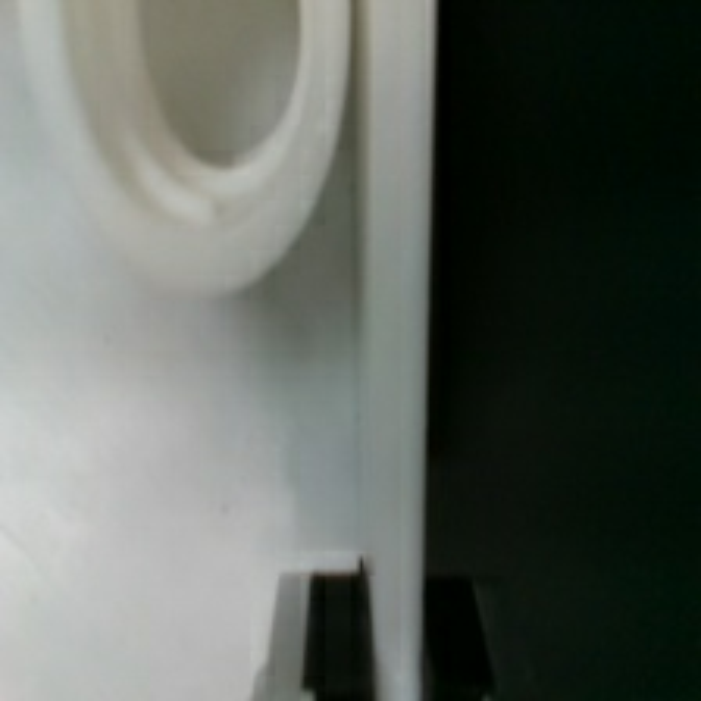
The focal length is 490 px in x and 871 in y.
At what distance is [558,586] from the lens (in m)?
0.13

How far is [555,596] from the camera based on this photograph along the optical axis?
0.432ft
